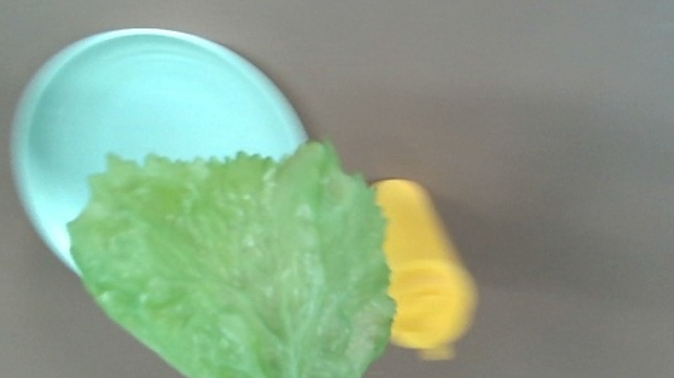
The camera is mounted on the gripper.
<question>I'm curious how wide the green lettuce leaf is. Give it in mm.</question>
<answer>79</answer>
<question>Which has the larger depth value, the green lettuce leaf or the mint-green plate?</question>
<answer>mint-green plate</answer>
